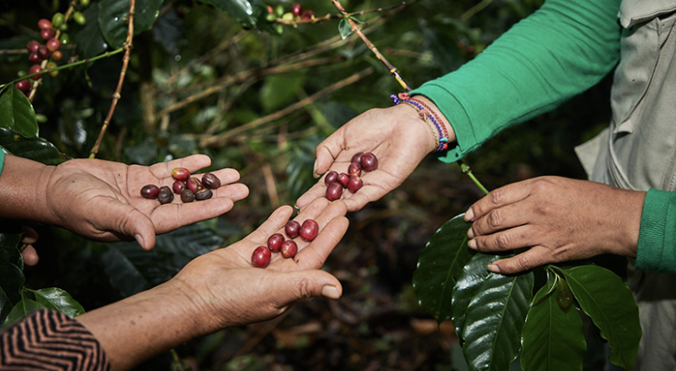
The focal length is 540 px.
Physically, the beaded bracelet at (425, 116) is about 6.7cm in length.
